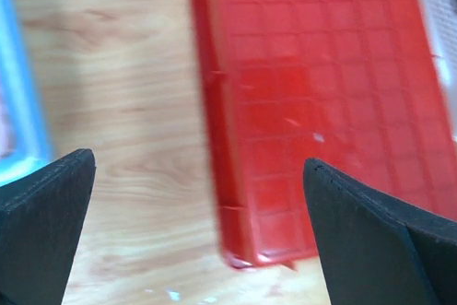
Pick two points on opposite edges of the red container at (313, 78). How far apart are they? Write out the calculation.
Real size ≈ 27.8 cm
Edges: (202, 96), (430, 51)
Size in pixels = √((430 - 202)² + (96 - 51)²) = 232 px
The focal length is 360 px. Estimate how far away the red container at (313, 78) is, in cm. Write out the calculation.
Distance from the camera = focal length · real size / size in pixels = 360 · 27.8 / 232 = 43.1 cm
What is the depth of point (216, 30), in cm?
40.2
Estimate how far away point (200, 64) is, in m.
0.454
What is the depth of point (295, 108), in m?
0.385
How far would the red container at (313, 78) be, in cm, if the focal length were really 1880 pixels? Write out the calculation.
Distance from the camera = focal length · real size / size in pixels = 1880 · 27.8 / 232 = 225.3 cm
